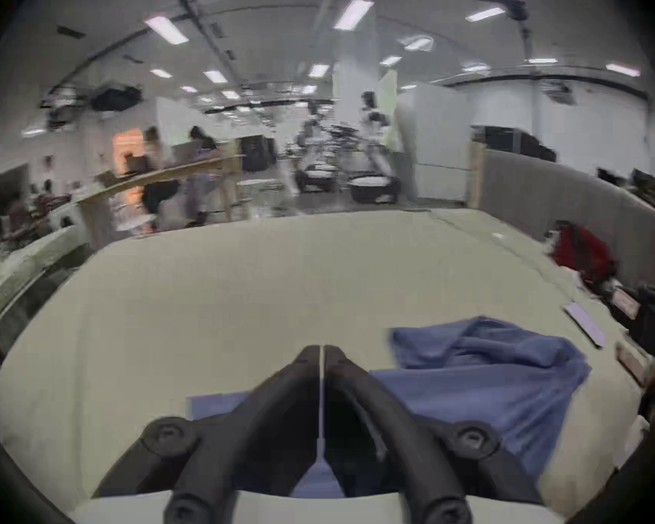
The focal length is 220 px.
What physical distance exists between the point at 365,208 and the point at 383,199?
1.210 feet

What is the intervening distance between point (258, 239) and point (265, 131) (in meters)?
7.823

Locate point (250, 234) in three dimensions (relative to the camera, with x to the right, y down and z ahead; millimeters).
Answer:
(-264, -94, 715)

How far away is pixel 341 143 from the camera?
3337 millimetres

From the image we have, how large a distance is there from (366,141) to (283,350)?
282.8 cm

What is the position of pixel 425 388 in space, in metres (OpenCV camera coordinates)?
(0.127, 0.163, 0.233)

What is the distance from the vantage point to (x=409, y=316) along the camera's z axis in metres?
0.366

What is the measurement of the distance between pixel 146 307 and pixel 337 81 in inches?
239.96

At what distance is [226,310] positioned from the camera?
0.383 metres

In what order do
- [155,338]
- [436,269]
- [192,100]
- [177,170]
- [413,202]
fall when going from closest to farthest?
[155,338], [436,269], [177,170], [413,202], [192,100]

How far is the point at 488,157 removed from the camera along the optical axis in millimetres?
841

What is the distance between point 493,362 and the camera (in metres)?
0.248

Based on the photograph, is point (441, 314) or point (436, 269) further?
point (436, 269)

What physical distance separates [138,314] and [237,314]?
247 millimetres

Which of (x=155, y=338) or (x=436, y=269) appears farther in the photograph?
(x=436, y=269)

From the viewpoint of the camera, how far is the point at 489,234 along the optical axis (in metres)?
0.696

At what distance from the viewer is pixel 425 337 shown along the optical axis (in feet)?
0.993

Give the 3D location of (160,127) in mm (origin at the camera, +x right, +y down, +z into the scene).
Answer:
(-4710, -3794, 4149)

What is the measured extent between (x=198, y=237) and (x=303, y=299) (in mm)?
552

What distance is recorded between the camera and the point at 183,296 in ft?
1.353

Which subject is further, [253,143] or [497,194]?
[253,143]

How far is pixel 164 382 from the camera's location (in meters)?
0.231

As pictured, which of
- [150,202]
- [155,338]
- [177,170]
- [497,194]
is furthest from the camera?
[150,202]
